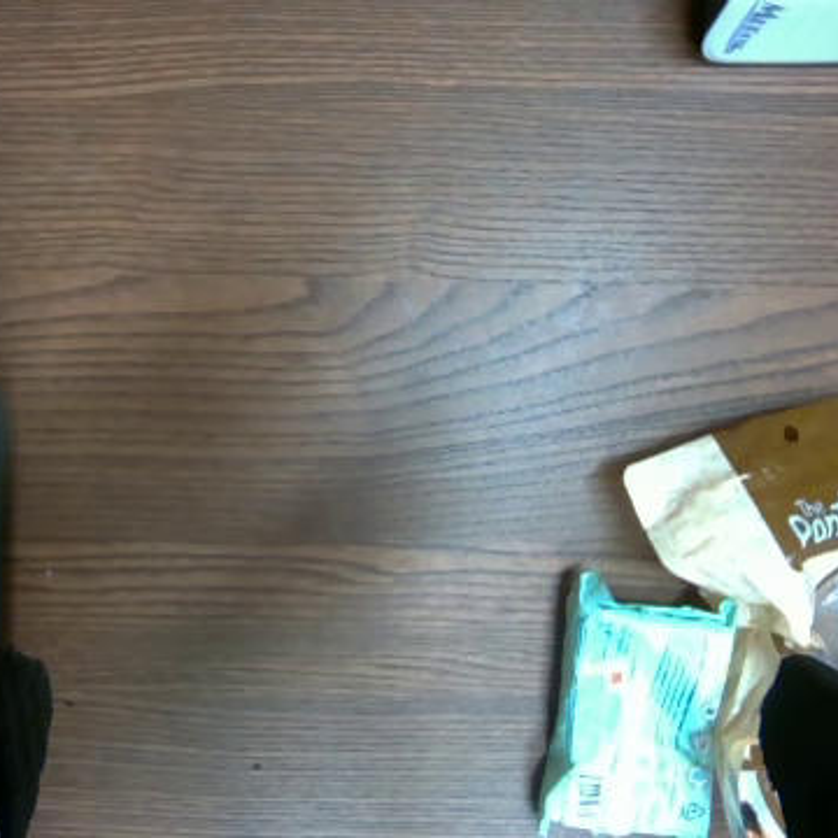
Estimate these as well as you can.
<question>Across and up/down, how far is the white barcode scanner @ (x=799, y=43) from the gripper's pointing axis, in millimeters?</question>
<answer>Go 175 millimeters right and 77 millimeters up.</answer>
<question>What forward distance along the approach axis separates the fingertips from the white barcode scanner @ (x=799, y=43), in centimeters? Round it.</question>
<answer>29 centimeters along the approach axis.</answer>
